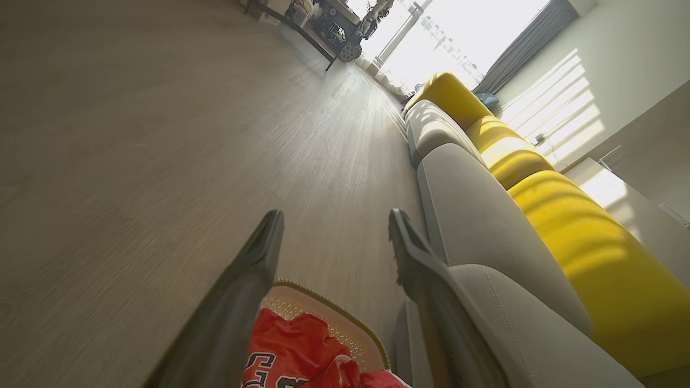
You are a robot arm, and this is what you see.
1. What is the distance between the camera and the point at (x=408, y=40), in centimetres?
351.4 cm.
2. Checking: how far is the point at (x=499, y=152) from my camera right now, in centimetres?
211.4 cm.
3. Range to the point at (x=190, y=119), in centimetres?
81.9 cm.
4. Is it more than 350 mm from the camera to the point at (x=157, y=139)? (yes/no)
Yes.
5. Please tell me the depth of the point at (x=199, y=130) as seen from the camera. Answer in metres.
0.810 m.
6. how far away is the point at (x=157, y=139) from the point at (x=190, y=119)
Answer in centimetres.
15.5 cm.
